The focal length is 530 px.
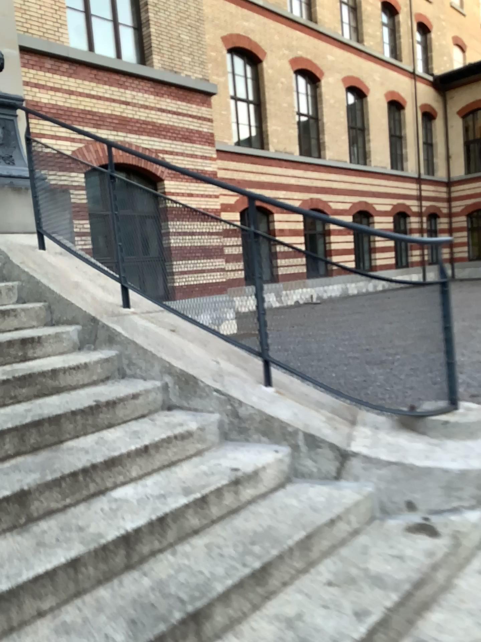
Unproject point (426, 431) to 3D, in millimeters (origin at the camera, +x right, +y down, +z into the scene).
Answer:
(909, 572, 2572)

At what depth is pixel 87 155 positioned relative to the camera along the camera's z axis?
3.41m

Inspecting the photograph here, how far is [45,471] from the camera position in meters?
1.94

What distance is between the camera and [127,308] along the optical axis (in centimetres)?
318

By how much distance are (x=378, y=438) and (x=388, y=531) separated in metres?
0.43

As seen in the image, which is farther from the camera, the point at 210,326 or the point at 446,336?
the point at 210,326

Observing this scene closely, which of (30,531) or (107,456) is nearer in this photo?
(30,531)

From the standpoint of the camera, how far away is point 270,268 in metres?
2.65

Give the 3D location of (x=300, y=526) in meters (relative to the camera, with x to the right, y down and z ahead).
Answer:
(0.23, 0.79, 1.96)

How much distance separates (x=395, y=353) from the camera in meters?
2.58

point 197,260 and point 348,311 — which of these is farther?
point 197,260

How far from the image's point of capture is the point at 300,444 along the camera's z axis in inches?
92.8

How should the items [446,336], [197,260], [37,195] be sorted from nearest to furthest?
[446,336]
[197,260]
[37,195]

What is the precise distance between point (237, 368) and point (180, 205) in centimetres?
94

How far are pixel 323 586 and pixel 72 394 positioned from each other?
140 cm

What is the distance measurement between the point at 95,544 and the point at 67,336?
1495 millimetres

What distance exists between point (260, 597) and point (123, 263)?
6.85 ft

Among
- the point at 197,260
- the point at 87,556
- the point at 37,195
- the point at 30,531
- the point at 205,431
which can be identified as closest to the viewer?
the point at 87,556

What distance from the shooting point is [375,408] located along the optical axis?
265cm

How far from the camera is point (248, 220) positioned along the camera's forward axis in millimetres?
2678

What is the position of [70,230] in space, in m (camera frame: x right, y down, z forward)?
(-1.14, -0.56, 3.56)

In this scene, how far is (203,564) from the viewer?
69.1 inches

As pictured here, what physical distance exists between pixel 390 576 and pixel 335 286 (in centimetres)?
128
